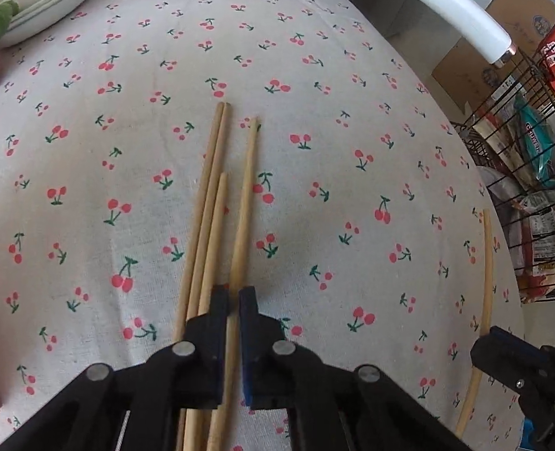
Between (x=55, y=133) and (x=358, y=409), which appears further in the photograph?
(x=55, y=133)

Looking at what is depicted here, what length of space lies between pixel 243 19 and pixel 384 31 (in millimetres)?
703

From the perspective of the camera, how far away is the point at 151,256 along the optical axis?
0.408 feet

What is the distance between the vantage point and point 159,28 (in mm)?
165

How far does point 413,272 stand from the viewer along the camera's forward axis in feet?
0.510

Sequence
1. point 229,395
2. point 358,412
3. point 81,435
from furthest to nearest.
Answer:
point 229,395
point 358,412
point 81,435

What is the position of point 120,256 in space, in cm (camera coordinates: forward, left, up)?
(12.0, 7.7, -1.6)

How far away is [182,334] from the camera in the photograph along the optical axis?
0.386ft

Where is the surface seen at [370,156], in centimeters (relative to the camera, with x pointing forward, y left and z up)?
(17.1, -6.2, 4.5)

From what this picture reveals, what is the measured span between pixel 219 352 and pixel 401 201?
0.144m

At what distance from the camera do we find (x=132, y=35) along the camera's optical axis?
0.518 feet

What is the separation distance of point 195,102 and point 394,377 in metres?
0.204

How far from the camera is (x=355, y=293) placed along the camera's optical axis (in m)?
0.143

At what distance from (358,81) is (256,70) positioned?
82mm

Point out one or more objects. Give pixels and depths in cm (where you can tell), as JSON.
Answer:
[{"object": "bench", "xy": [335, 132], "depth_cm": 17.0}, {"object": "bowls", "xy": [56, 2]}]

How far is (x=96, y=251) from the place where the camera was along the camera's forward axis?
11.8cm

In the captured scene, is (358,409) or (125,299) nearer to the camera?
(358,409)

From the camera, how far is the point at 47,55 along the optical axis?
0.136 meters
